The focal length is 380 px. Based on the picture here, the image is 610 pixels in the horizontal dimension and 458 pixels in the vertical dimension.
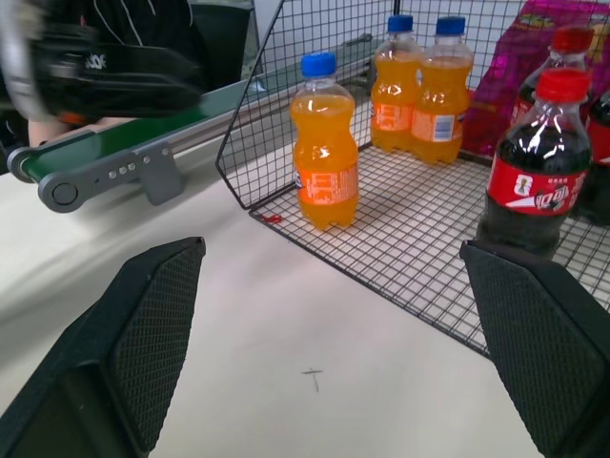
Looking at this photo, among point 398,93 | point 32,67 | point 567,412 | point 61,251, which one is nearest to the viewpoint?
point 567,412

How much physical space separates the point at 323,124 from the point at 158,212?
0.737ft

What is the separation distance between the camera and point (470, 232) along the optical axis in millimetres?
355

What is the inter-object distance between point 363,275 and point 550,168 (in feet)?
0.521

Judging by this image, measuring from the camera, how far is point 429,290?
30.0cm

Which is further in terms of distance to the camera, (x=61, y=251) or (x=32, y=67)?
(x=61, y=251)

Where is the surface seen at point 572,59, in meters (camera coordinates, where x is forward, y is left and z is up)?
(0.321, -0.233, 0.146)

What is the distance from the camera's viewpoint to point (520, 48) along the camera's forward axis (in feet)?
1.452

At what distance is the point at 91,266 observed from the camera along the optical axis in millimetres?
361

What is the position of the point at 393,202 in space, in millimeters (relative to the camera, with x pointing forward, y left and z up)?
(409, -99, 28)

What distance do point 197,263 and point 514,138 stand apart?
0.264m

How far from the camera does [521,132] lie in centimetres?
27.0

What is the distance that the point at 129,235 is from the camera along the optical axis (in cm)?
39.9

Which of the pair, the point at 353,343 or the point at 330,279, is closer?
the point at 353,343

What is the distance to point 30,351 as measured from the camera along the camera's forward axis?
285 mm

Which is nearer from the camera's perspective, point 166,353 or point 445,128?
point 166,353

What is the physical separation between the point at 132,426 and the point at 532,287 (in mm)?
77

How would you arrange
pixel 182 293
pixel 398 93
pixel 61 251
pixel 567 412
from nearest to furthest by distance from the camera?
pixel 567 412
pixel 182 293
pixel 61 251
pixel 398 93

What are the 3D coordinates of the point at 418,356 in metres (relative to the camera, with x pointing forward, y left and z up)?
(0.254, -0.079, -0.087)

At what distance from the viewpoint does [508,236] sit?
30.3cm

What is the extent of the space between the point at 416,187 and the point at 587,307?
1.232ft

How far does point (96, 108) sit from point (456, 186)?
0.357 m

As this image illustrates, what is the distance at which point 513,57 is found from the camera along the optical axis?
44.7 centimetres
